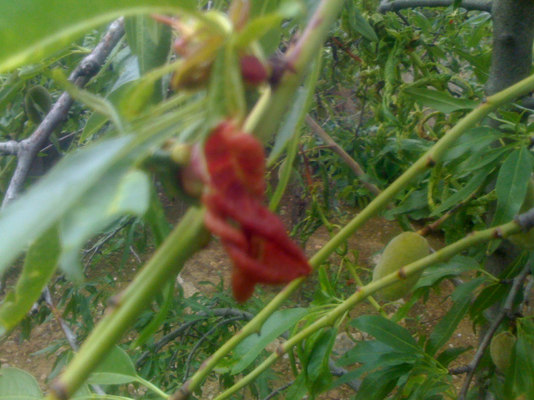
Prompt: The red curled leaf seen at (246, 213) vs the thin twig seen at (189, 325): is the first one nearer the camera?
Response: Yes.

Prompt: Distance of the green unripe fruit seen at (398, 260) from the lens?
Response: 0.286 m.

Prompt: Can you tell how far the green leaf seen at (296, 113) is from the camera?
Response: 0.157 m.

Prompt: Guess how far point (268, 68) is from the lens.
Response: 0.144 m.

Prompt: Depth estimate for point (198, 54), please.
Response: 0.140 m.

Prompt: Please report the distance between the lens and point (229, 63).
Response: 0.138 m.

Prompt: Check whether the distance from the camera to point (175, 253) is below 0.073 m.
Response: No.

Prompt: Next, the distance between the thin twig seen at (189, 325) and the green unripe fruit seen at (398, 260).
Response: 0.267 m.

